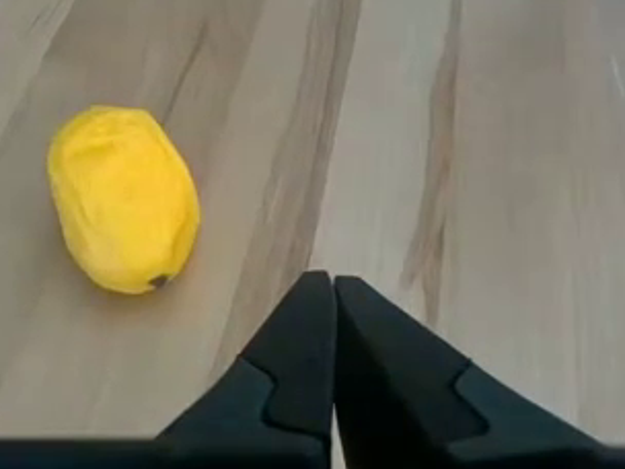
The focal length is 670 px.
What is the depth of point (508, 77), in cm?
29.2
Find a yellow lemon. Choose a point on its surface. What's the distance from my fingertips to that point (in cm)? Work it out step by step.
Where the fingertips would meet: at (340, 298), depth ≈ 10.9 cm
Yellow lemon: at (120, 198), depth ≈ 21.3 cm
Ahead = object depth - fingertip depth = 21.3 - 10.9 = 10.4 cm
Right of the fingertips ≈ -6.0 cm
Down from the fingertips ≈ -1.4 cm
Total distance = √(ahead² + right² + down²) = √(10.4² + (-6.0)² + (-1.4)²) = 12.1 cm
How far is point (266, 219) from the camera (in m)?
0.256
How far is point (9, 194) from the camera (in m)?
0.267
